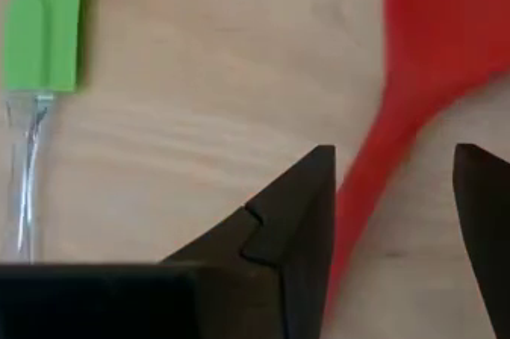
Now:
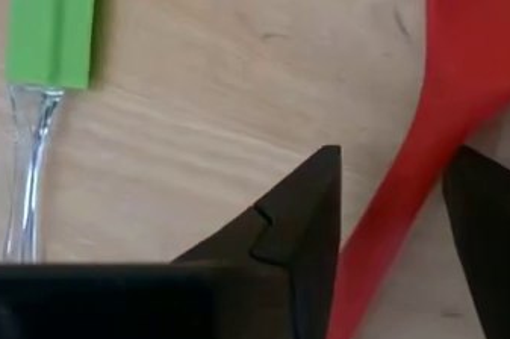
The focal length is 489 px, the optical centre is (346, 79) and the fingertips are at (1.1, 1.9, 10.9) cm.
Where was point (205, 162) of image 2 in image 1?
[188, 147]
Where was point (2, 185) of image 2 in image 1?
out of view
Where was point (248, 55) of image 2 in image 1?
[221, 51]
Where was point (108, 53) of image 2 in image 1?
[93, 59]
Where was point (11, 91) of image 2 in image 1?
[6, 98]
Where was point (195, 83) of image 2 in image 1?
[174, 79]
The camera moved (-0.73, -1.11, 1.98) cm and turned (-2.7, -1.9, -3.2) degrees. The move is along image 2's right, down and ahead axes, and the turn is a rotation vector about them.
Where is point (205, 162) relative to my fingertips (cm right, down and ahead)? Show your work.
Match in image 1: (188, 147)
Lens distortion: small
With the camera's turn undone = (188, 147) rotated by (2.7, 1.9, 3.2) degrees = (204, 115)
Parallax in y = 115 − 162 = -47 px
Pixels from centre = 115 − 79 = 36 px
Depth = (focal length × move down − pixels from centre × move ahead) / parallax = (489 × (-1.11) − 36 × 1.98) / (-47) = (-542.79 − 71.28) / (-47) = -614.07 / (-47) = 13.1 cm
Right of the camera = (x − centre x) × depth / focal length = (205 − 346) × 13.1 / 489 = -3.8 cm
Down from the camera = (y − centre y) × depth / focal length = (162 − 79) × 13.1 / 489 = 2.2 cm
From the fingertips = (right, down, depth) − fingertips = (-3.8, 2.2, 13.1) − (1.1, 1.9, 10.9) = (-4.9, 0.3, 2.2) cm
If I closed now, would that point be between the fingertips? no
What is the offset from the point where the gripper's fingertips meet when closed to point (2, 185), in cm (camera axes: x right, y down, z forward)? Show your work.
Match in image 1: out of view, so can't triangulate
Estimated depth ≈ 15.0 cm
Right of the camera ≈ -10.7 cm
Down from the camera ≈ 3.3 cm
From the fingertips = (right, down, depth) − fingertips = (-10.7, 3.3, 15.0) − (1.1, 1.9, 10.9) = (-11.8, 1.4, 4.1) cm
If I closed now, would that point be between the fingertips? no
